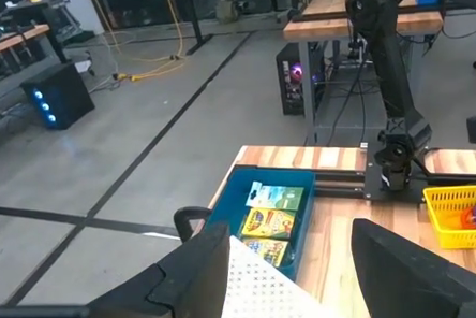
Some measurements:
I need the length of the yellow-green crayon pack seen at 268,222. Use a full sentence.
Along its longest axis, the yellow-green crayon pack seen at 268,222 measures 3.9 inches.
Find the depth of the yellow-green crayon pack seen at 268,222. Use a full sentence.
The yellow-green crayon pack seen at 268,222 is at a depth of 27.4 inches.
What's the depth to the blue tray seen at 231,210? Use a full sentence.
Seen from the camera, the blue tray seen at 231,210 lies at a depth of 29.2 inches.
